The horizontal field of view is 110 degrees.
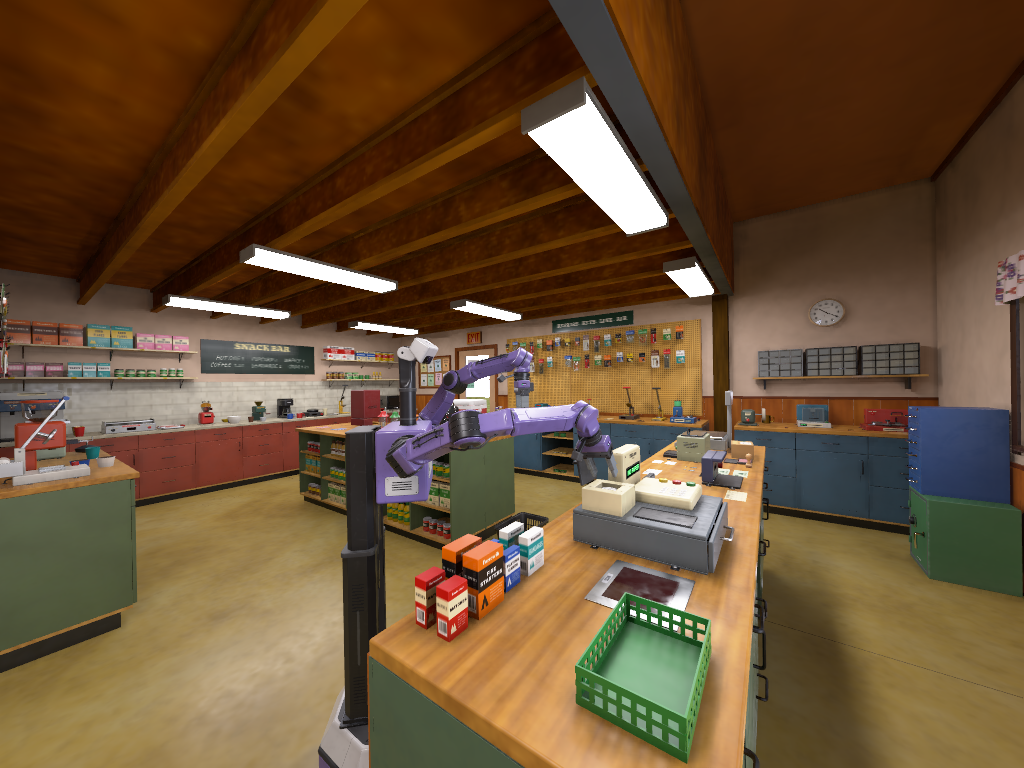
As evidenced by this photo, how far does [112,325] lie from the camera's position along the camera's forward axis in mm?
4547

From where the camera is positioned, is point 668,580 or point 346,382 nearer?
point 668,580

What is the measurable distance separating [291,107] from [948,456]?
456.1 cm

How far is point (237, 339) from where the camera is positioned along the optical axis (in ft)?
18.41

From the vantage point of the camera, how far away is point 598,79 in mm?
1217

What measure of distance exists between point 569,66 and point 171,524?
203.50 inches

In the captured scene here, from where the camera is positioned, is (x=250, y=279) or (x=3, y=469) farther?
(x=250, y=279)

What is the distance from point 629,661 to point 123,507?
9.689ft

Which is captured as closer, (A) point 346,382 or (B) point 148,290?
(B) point 148,290

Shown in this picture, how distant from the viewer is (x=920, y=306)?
3.50 metres

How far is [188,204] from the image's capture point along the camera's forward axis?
102.78 inches

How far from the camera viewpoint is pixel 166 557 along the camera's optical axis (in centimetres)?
302.5

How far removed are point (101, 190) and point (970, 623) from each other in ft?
19.51

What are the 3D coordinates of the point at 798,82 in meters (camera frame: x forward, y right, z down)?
(2.326, 1.837, -1.934)

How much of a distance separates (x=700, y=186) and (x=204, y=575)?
14.569ft

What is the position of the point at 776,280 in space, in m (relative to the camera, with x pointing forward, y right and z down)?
(4.154, 3.030, -1.185)

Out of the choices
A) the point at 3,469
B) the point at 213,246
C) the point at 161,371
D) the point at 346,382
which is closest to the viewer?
the point at 3,469

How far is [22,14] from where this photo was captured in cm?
127.5

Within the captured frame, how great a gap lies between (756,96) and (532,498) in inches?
161.49

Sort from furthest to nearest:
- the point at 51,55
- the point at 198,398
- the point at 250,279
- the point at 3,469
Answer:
the point at 198,398, the point at 250,279, the point at 3,469, the point at 51,55

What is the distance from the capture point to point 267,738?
4.760 ft

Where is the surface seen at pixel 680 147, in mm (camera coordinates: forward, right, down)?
(1790, 832, -1167)

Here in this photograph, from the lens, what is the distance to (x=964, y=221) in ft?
9.63
